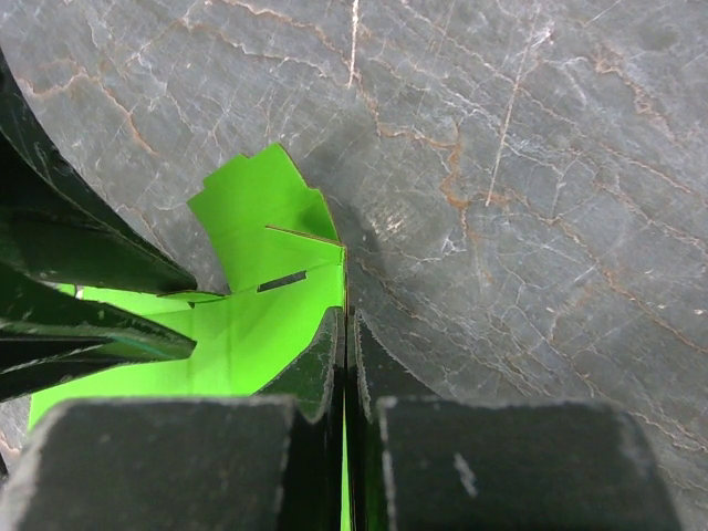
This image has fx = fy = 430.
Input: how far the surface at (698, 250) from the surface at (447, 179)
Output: 10.3 cm.
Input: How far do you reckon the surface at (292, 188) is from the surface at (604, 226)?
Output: 12.9 cm.
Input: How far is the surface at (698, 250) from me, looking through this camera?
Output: 16.8 cm.
